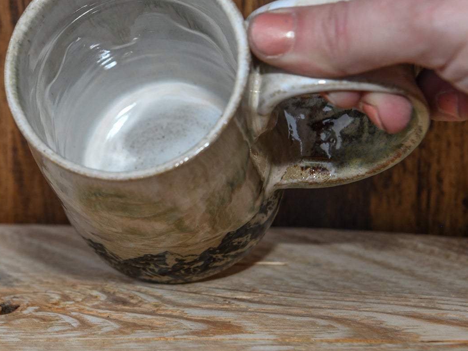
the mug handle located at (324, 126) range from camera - 0.347 meters
